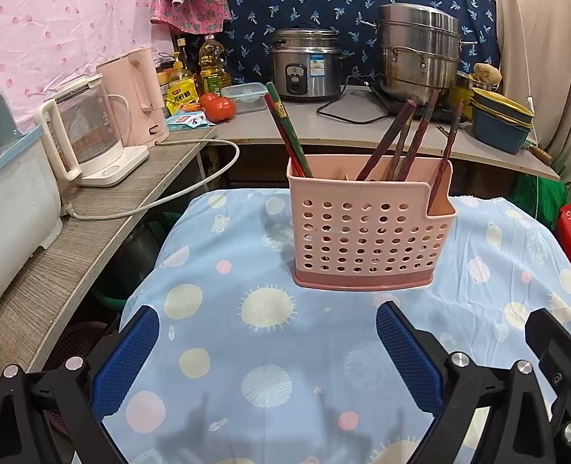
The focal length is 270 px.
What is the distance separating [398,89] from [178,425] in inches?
36.17

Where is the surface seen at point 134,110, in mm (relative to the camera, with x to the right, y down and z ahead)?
(-335, -275, 486)

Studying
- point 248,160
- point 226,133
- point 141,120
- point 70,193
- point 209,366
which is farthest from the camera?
point 248,160

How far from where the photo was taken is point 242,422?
0.202 meters

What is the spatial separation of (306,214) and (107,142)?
1.454ft

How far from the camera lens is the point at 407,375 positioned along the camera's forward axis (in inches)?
2.96

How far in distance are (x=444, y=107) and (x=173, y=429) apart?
3.259 feet

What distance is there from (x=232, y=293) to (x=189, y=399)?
14.1cm

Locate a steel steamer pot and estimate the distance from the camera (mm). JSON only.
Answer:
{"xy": [417, 54], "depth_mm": 564}

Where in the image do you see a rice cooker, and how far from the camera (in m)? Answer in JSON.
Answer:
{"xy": [304, 67], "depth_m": 0.731}

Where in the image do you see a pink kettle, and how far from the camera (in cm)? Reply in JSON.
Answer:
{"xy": [135, 97], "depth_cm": 46.8}

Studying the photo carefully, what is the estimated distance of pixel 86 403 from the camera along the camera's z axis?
1.67 inches

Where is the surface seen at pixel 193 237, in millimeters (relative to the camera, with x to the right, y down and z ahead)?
(-138, 8, 383)

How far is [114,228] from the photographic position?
33.5 cm

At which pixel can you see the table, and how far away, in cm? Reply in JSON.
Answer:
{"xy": [482, 258], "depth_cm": 32.2}

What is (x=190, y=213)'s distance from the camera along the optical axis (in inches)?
17.01

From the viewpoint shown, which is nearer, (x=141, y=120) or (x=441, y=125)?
(x=141, y=120)

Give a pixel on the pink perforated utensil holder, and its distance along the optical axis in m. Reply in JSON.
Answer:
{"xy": [369, 232], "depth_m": 0.263}

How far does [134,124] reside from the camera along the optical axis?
0.505 metres

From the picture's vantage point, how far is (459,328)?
0.250 m

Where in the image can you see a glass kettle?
(87, 136)

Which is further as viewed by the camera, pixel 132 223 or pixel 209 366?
pixel 132 223

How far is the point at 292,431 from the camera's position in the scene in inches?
7.70
